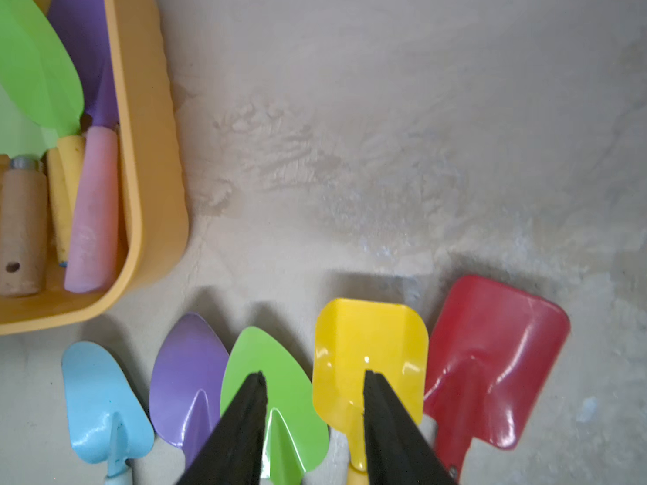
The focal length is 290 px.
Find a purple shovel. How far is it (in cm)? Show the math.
Pixel: (188, 371)
Endpoints: (178, 447), (198, 314)
Apparent size = sqrt((198 - 178)^2 + (447 - 314)^2) = 134 px
Real size ≈ 10.0 cm
Distance from the camera = focal length * real size / apparent size = 290 * 10.0 / 134 = 21.6 cm
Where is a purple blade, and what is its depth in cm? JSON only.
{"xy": [78, 9], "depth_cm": 20.3}
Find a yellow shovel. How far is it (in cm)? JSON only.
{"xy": [368, 336], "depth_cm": 18.5}
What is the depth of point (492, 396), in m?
0.178
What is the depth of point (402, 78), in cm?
20.2
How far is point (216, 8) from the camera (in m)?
0.226
